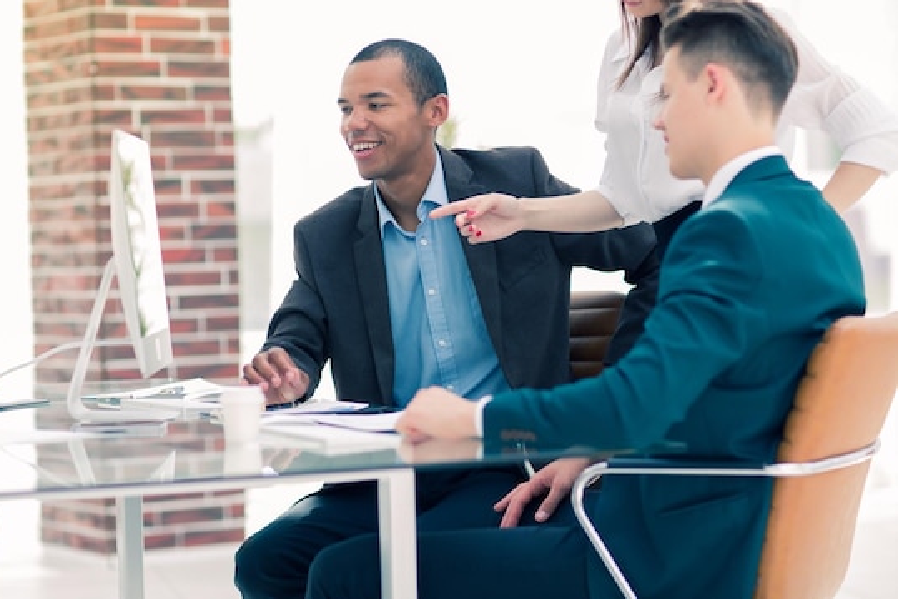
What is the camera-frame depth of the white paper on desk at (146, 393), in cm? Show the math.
Edge pixels: (84, 396), (222, 393)
Physical span parallel to the image plane ≈ 26.4 cm
Span in the image = sqrt((222 - 84)^2 + (396 - 393)^2) = 138 px
Focal length ≈ 1470 px
Depth = focal length * physical span / span in the image = 1470 * 26.4 / 138 = 281.2 cm
